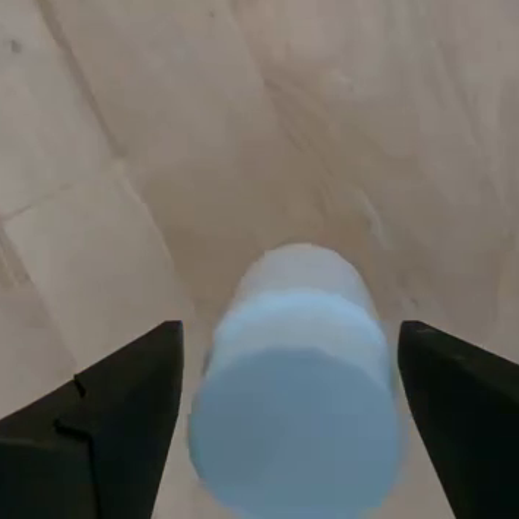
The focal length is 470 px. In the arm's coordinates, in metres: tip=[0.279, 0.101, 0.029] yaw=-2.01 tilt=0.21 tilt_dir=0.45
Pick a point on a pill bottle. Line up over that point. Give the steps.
Pill bottle: at (296, 380)
Going straight down, the gripper lands at: (289, 338)
Gap right in the image: about 0.003 m
Gap up in the image: about 0.000 m
Image right, in the arm's axes = (cos(yaw), sin(yaw)) = (cos(-2.01), sin(-2.01)) = (-0.425, -0.905)
Image up, in the arm's axes = (-sin(yaw), cos(yaw)) = (0.905, -0.425)
Move = gap right * image right + gap up * image up = 0.003 * (-0.425, -0.905) + 0.000 * (0.905, -0.425) = (-0.001, -0.003) m
New position = tip + move = (0.279, 0.101) + (-0.001, -0.003) = (0.278, 0.098) m
Length of the move = sqrt((-0.001)^2 + (-0.003)^2) = 0.003 m
Lined up to begin with (within 0.02 m)? 0.003 < 0.02, so yes
